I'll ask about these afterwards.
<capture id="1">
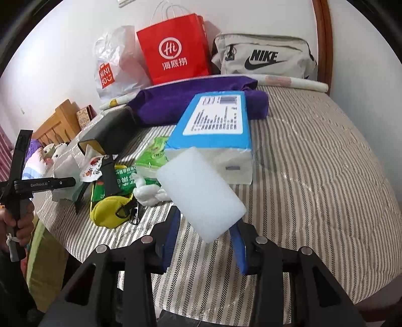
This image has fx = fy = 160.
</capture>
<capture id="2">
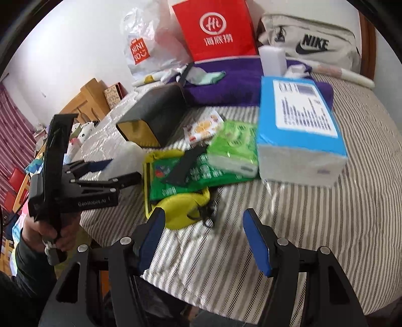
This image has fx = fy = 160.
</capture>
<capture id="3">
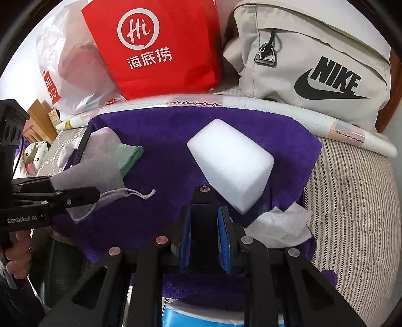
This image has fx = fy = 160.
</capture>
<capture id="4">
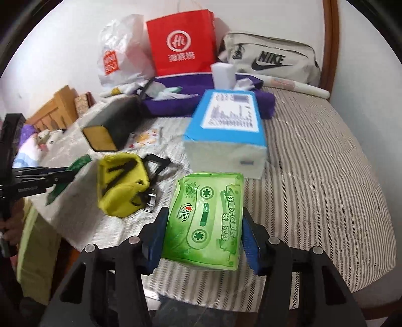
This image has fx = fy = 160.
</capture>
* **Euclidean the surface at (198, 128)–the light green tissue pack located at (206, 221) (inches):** 4.2
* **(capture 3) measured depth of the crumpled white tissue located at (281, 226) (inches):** 3.9
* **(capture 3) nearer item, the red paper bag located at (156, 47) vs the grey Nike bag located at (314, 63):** grey Nike bag
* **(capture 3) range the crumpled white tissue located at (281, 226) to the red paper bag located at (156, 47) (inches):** 11.7
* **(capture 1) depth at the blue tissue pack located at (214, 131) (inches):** 6.2
